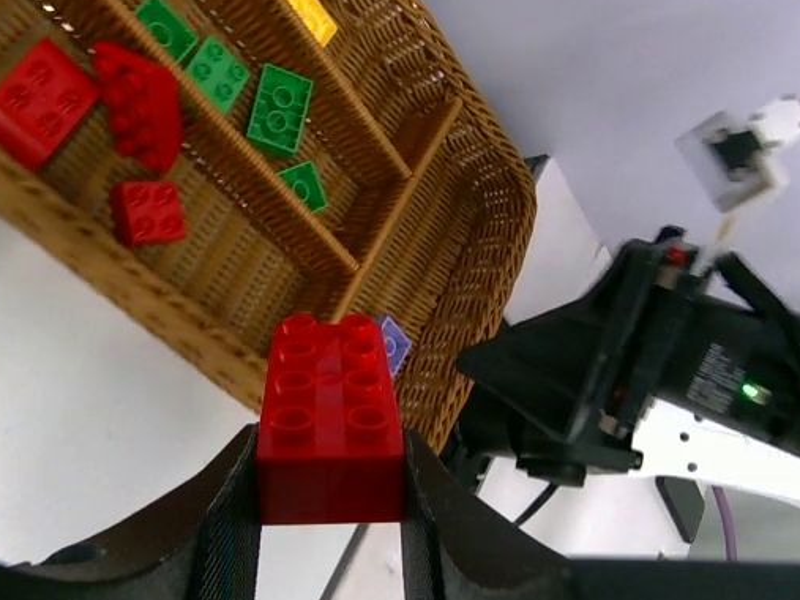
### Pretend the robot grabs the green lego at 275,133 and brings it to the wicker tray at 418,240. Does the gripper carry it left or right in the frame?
right

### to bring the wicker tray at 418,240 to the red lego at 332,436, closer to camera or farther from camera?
closer

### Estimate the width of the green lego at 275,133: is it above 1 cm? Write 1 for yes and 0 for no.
1

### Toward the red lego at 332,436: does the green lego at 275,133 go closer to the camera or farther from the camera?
closer

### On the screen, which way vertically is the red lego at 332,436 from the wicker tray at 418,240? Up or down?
down

